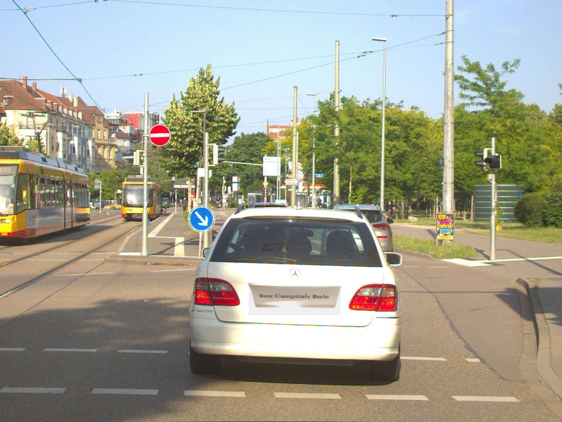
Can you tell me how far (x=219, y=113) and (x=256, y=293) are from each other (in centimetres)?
3757

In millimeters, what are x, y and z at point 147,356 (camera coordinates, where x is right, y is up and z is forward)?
(-1288, -1394, 11600)

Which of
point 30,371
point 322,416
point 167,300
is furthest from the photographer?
point 167,300

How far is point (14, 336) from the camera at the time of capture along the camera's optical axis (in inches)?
518

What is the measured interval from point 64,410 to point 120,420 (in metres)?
0.64

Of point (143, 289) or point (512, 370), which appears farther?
point (143, 289)

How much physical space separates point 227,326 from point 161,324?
19.1 feet

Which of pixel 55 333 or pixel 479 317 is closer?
pixel 55 333

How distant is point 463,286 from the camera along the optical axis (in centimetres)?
2402

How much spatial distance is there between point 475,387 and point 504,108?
51564 millimetres

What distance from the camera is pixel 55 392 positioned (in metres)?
9.33

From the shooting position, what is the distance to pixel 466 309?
60.8ft

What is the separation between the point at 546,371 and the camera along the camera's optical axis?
11.5 meters

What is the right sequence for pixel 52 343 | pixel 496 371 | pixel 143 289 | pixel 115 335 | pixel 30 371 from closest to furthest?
pixel 30 371 < pixel 496 371 < pixel 52 343 < pixel 115 335 < pixel 143 289

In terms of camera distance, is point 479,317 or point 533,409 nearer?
point 533,409

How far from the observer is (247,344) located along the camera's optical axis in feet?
29.6

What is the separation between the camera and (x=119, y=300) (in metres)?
18.0

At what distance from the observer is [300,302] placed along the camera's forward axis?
9.24 metres

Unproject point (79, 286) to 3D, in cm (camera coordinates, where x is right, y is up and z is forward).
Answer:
(-355, -131, 2113)

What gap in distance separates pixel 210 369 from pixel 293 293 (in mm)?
908

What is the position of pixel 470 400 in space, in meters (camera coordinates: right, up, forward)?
(1.51, -1.50, 9.66)

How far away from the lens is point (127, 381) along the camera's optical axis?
997cm

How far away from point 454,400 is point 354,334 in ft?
3.61
